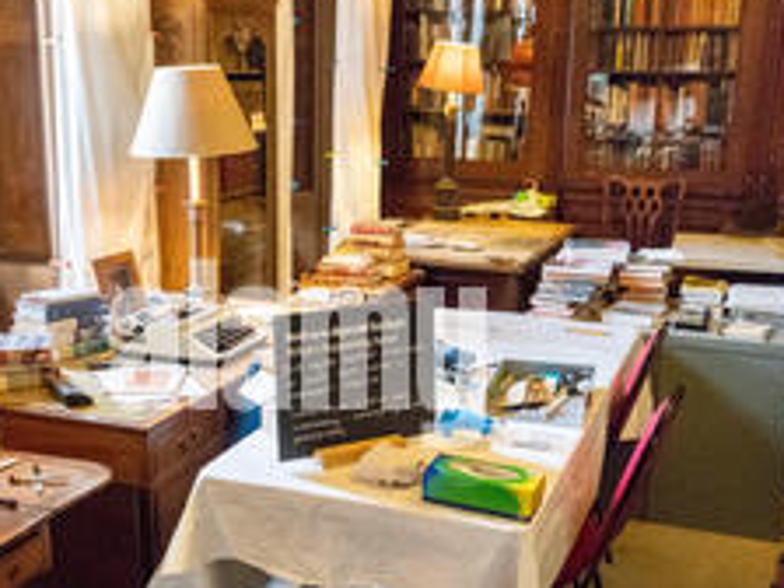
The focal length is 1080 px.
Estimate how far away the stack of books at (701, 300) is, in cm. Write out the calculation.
Edges: (703, 277), (693, 331)
Actual size ≈ 20.0 cm
Size in the image = √((703 - 693)² + (331 - 277)²) = 55 px
Depth = focal length × actual size / size in the image = 1080 × 20.0 / 55 = 392.7 cm
